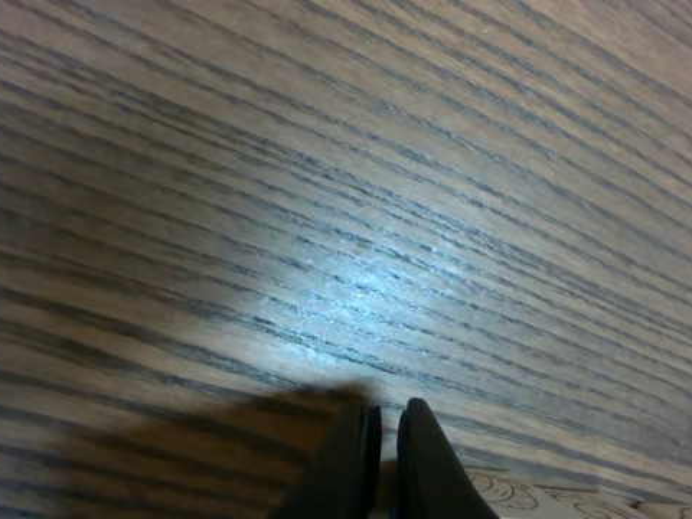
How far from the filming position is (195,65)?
0.101 meters

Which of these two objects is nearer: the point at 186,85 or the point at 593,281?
the point at 186,85

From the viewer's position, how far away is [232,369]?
3.93 inches

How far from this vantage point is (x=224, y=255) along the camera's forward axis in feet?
0.330

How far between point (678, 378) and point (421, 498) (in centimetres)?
11.5

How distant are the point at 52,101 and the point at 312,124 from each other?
51 millimetres

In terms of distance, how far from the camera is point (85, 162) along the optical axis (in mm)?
95

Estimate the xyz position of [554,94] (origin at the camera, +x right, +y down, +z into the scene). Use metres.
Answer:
(0.058, -0.046, 0.126)

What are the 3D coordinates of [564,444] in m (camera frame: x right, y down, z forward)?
(0.058, 0.049, 0.120)

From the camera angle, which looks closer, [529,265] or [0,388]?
[0,388]

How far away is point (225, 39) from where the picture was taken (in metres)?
0.103

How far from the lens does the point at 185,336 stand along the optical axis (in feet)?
0.321

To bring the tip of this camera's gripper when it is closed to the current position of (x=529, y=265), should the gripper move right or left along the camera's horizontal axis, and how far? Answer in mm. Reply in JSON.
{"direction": "right", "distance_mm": 44}

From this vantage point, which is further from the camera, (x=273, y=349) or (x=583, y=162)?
(x=583, y=162)

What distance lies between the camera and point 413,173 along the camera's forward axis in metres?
0.113

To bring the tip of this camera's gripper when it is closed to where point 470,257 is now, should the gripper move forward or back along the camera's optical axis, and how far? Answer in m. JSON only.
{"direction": "forward", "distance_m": 0.021}

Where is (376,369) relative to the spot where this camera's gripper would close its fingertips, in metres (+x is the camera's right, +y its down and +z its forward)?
(0.003, -0.008, 0.013)

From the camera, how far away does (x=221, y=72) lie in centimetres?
10.2

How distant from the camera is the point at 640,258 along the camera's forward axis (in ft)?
0.429

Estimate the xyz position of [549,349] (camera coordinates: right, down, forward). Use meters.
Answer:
(0.054, 0.024, 0.121)

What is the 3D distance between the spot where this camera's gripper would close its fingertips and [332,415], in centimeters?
1.2

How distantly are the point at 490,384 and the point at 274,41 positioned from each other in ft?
0.317

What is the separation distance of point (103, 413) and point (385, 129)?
0.085 m
